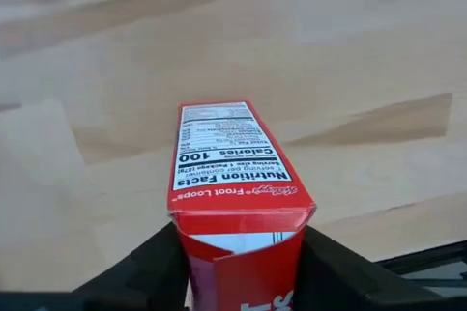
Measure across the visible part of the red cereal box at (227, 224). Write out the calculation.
True span ≈ 3.4 cm
Edges: (174, 224), (306, 224)
Span in the image = 306 - 174 = 132 px
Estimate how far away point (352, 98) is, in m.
0.202
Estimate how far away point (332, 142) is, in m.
0.213
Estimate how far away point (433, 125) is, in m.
0.216
